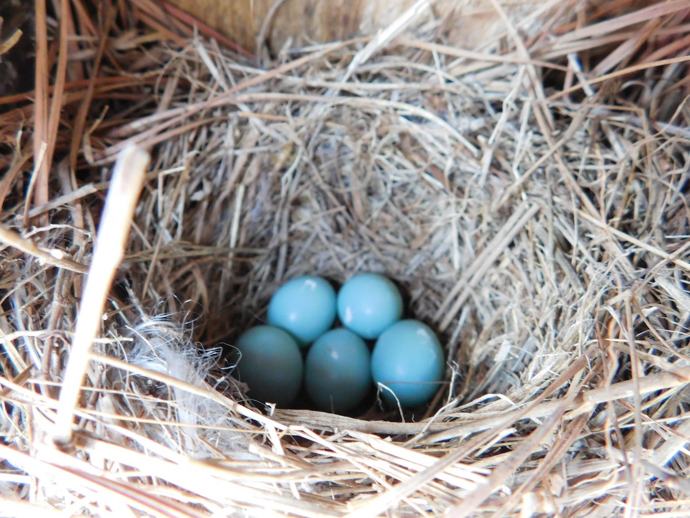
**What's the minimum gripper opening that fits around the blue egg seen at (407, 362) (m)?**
roughly 0.017 m

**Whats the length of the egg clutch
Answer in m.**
roughly 0.049 m

